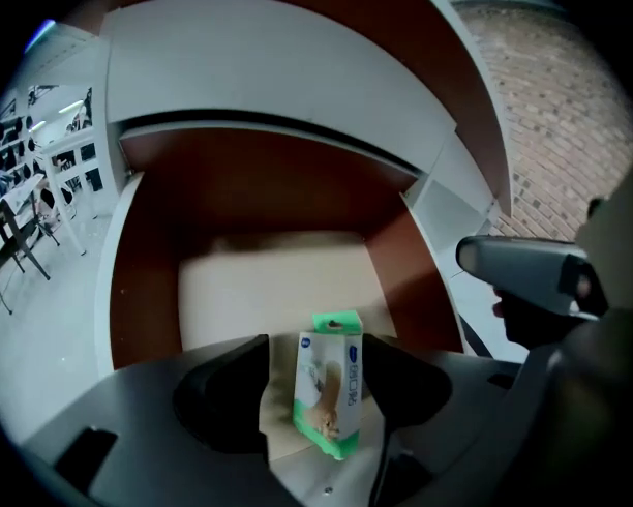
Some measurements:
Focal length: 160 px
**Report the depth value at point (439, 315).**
Looks like 156 mm.

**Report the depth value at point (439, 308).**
Looks like 156 mm.

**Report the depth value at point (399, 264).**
Looks like 209 mm.

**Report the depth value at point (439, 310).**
Looks like 156 mm.

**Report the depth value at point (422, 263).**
Looks like 177 mm.

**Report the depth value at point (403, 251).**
Looks like 202 mm.

